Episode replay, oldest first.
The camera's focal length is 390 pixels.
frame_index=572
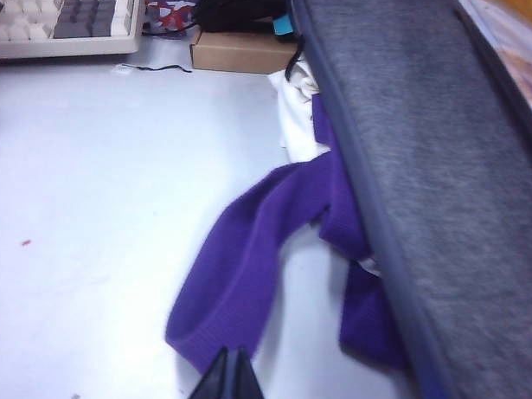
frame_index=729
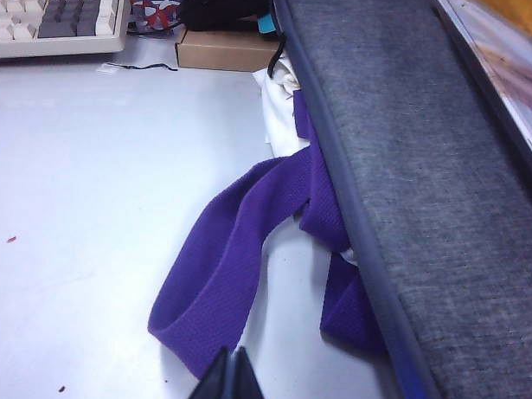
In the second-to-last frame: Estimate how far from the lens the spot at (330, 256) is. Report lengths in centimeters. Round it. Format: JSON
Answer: {"estimate_cm": 27}
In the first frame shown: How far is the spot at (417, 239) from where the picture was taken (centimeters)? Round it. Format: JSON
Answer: {"estimate_cm": 17}
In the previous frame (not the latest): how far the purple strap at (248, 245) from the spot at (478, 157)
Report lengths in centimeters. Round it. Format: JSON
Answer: {"estimate_cm": 14}
